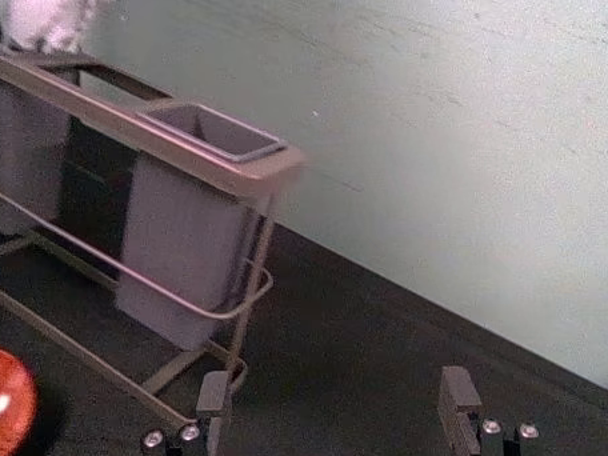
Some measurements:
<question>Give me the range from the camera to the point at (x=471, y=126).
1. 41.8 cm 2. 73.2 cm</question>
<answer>2</answer>
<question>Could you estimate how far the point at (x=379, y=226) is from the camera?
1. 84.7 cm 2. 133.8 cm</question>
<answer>1</answer>
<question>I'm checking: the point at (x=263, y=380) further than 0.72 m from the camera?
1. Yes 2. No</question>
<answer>2</answer>
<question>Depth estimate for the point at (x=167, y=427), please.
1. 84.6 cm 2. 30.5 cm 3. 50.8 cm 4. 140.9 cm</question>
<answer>2</answer>
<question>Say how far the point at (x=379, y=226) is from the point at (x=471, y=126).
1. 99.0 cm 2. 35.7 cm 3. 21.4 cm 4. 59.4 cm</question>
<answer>3</answer>
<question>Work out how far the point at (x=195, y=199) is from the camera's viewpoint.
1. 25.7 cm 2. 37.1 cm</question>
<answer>1</answer>
